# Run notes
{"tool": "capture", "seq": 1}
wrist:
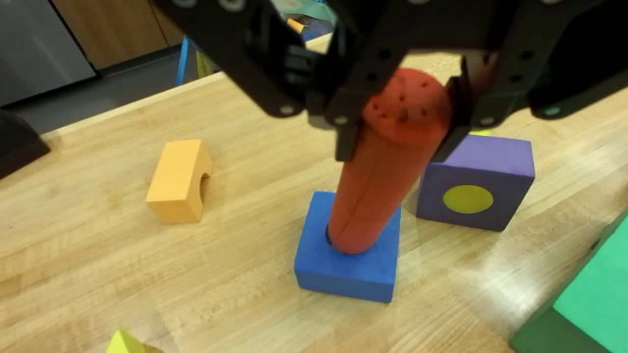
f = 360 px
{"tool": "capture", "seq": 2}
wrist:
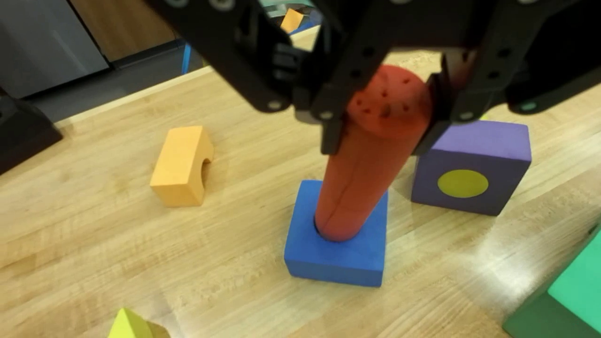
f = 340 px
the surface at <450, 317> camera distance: 15.6 centimetres
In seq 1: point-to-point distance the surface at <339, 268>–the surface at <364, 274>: 1.1 centimetres
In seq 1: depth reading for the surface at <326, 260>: 16.3 centimetres
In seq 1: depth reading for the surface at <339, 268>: 15.9 centimetres
